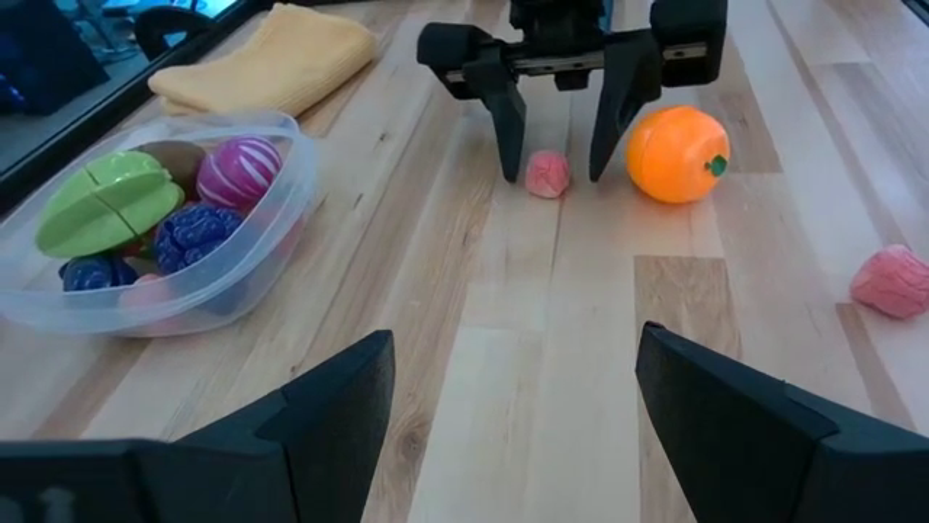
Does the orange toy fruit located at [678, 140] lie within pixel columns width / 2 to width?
yes
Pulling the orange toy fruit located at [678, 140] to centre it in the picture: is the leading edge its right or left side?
left
